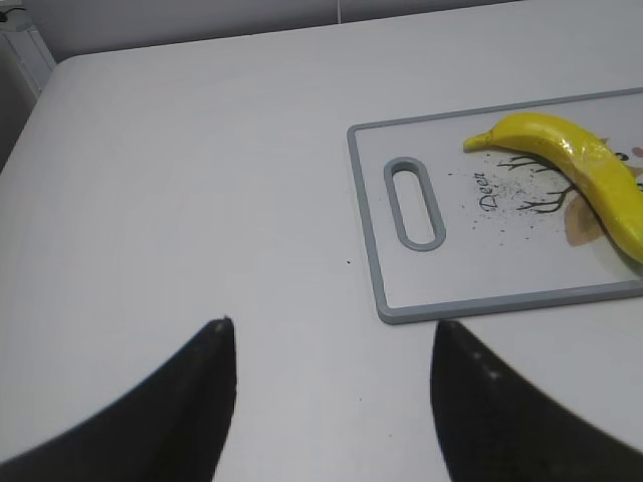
How do the surface at [194, 99] and the surface at [620, 154] compare, which is closer to the camera? The surface at [620, 154] sits closer.
The surface at [442, 90] is how far from the camera? Use cm. Maybe 54.0 centimetres.
Compute the depth of the surface at [311, 185] in camera coordinates. Use cm. 47.0 centimetres, roughly.
Compute the depth of the surface at [206, 303] in camera coordinates. Use cm. Somewhere near 39.8 centimetres.
